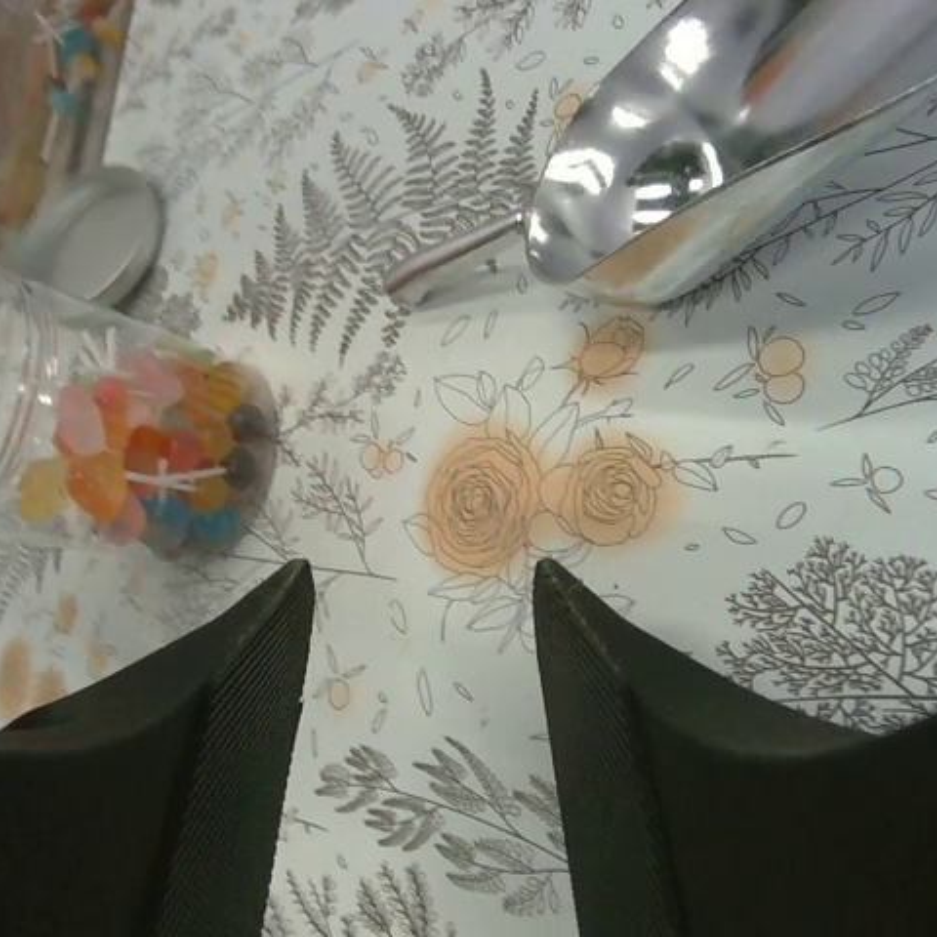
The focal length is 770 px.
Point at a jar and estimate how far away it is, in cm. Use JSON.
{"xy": [65, 420], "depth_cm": 23.2}
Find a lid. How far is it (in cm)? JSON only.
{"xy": [90, 239], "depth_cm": 42.8}
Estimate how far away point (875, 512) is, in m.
0.159
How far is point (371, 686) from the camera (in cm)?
23.5
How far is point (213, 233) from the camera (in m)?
0.348
